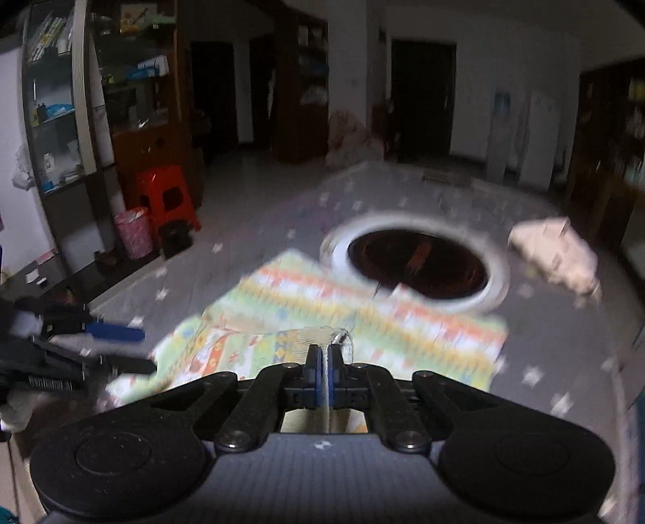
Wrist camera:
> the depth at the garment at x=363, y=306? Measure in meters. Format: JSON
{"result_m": 0.347}
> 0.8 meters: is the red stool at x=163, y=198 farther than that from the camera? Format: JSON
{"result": true}
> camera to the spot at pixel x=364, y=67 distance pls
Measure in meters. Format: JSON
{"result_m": 3.322}
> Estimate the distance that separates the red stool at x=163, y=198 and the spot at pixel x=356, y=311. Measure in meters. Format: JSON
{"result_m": 1.904}
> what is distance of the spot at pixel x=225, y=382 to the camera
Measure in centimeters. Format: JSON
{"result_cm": 8.5}
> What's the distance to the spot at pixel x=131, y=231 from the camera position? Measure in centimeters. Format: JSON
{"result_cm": 153.2}
